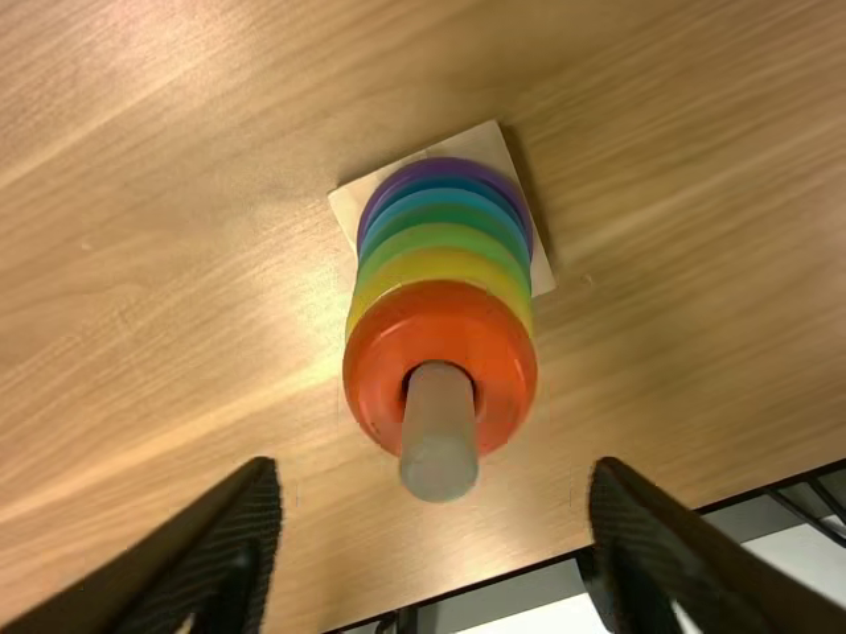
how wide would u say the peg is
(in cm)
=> roughly 1.3 centimetres
